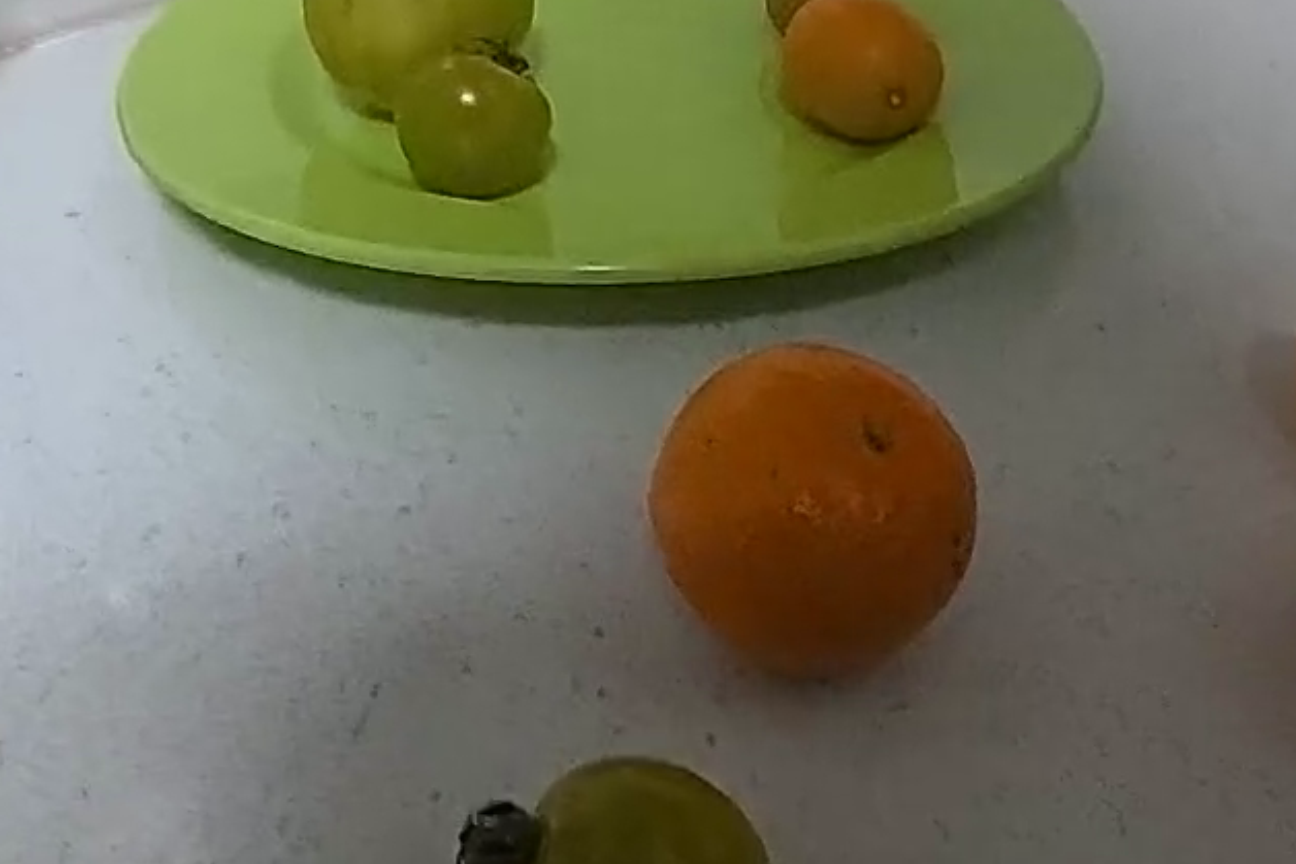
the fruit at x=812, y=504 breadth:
1.6 inches.
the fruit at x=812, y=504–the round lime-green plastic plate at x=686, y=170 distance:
4.9 inches.
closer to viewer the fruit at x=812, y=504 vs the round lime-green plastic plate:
The fruit.
